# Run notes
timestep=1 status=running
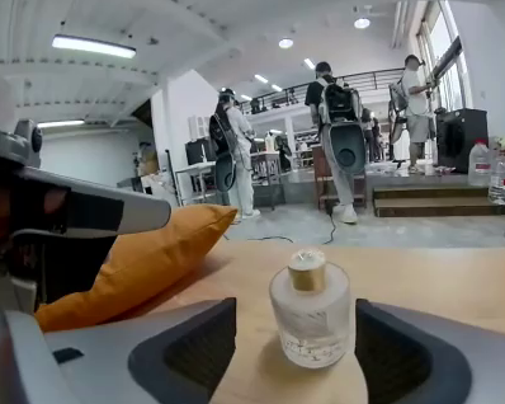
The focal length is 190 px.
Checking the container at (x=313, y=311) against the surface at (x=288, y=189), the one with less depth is the container at (x=313, y=311).
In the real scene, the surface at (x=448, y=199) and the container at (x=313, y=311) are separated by 2.1 m, point to point.
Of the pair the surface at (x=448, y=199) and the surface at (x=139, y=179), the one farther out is the surface at (x=139, y=179).
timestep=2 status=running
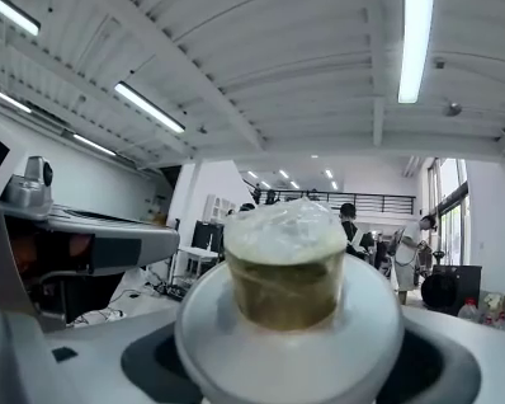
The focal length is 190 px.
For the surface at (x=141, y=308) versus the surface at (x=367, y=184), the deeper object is the surface at (x=367, y=184).
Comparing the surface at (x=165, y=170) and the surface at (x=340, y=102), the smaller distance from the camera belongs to the surface at (x=340, y=102).
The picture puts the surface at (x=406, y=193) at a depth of 4.6 m.
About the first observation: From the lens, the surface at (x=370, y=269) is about 0.2 m away.
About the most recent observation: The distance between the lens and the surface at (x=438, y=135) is 1.7 m.
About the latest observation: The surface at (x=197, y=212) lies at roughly 4.1 m from the camera.
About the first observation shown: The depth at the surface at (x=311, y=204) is 2.3 m.
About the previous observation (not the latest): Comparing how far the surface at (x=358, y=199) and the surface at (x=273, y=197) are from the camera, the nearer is the surface at (x=358, y=199).
